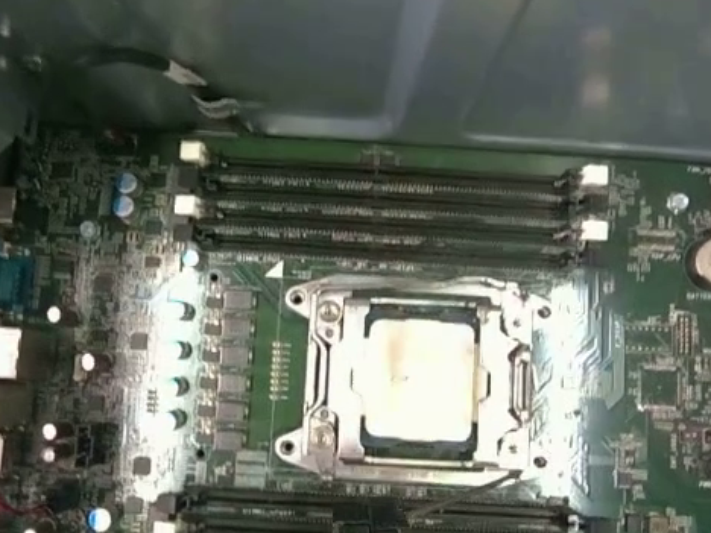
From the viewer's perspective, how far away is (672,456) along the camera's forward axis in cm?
22.8

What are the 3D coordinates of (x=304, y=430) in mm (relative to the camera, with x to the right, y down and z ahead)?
(-19, 61, 220)

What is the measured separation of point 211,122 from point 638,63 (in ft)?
0.485

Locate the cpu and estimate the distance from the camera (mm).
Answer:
(420,380), 220 mm

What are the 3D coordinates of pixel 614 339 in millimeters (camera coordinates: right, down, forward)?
(100, 28, 234)

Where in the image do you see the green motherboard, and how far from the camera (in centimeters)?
(698, 383), 23.3 centimeters

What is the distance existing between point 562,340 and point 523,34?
0.119 m

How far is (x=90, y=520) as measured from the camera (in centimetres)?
20.7

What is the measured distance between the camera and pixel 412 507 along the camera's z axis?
21.8 cm

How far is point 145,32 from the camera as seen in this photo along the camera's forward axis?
0.586 ft

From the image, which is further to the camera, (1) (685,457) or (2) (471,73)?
(1) (685,457)

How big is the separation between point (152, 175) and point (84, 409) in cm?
9.4

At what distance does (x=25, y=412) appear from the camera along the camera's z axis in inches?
8.43

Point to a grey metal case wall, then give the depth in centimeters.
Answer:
(303, 17), 16.9 centimeters

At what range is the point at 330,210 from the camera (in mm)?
237

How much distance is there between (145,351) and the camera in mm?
226

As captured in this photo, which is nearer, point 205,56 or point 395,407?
point 205,56

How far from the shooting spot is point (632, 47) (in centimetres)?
17.0

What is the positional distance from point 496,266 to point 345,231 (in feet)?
0.196

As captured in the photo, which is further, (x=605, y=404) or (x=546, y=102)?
(x=605, y=404)
